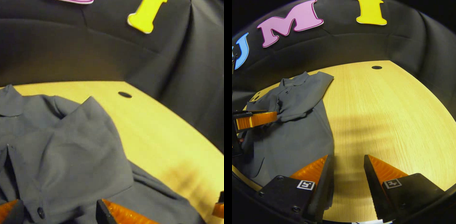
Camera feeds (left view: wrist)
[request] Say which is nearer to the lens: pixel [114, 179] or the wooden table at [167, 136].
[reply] pixel [114, 179]
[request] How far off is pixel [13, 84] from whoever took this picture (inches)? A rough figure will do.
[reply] around 15 in
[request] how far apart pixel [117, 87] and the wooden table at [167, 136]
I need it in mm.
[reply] around 293 mm
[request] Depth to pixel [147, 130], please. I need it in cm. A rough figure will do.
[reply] around 37 cm
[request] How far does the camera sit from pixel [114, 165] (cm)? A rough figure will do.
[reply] around 22 cm
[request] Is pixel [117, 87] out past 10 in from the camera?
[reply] yes
